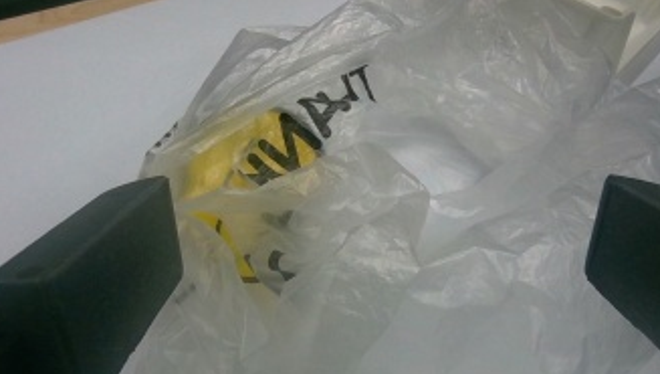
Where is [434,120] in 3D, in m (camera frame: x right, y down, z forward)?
(0.067, -0.042, 0.276)

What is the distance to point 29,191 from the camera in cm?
25.1

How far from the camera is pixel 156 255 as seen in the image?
0.083 meters

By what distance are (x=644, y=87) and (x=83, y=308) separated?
0.864ft

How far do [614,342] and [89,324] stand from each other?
0.505 ft

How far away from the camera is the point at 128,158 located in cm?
27.6

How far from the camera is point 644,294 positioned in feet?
0.240

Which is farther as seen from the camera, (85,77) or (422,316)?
(85,77)

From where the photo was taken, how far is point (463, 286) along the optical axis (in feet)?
0.423

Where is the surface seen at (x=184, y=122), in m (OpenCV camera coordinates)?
(-0.077, -0.034, 0.240)

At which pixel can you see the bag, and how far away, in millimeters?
(410, 229), 146 millimeters

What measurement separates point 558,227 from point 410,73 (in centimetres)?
14.4

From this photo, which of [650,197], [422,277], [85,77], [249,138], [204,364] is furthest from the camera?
[85,77]

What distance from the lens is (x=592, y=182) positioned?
16.0cm

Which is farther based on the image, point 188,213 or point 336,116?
point 336,116

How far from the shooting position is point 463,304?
5.06 inches

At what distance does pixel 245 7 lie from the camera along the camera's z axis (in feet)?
1.408

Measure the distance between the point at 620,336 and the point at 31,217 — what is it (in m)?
0.277
